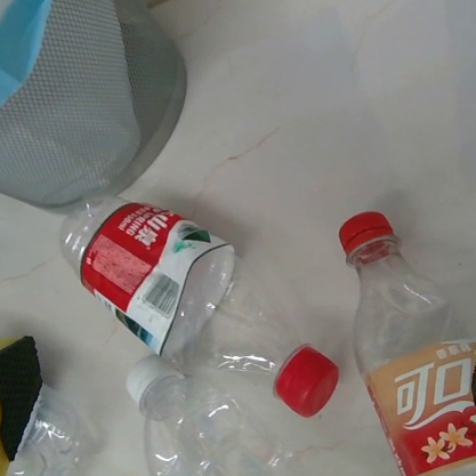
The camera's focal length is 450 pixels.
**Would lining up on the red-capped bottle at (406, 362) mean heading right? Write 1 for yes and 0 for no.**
1

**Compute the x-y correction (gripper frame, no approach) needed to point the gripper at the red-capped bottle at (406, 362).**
right by 0.067 m; down by 0.079 m

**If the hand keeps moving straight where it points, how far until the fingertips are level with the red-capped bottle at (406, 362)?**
0.075 m

